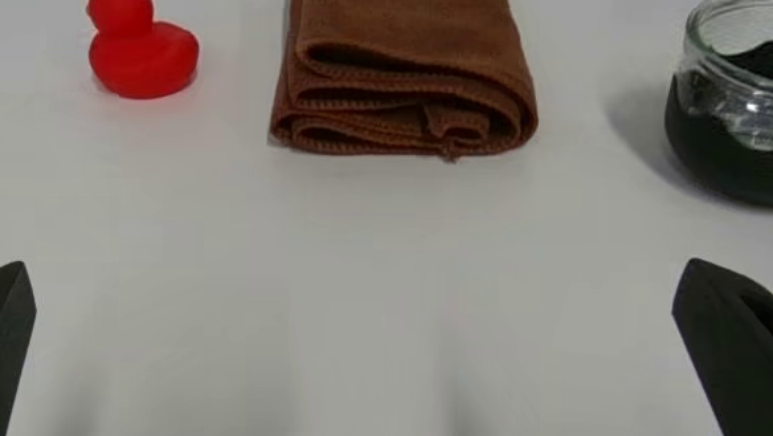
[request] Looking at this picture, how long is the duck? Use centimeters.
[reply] around 5.1 cm
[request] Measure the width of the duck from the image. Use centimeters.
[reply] Best guess: 3.6 cm.
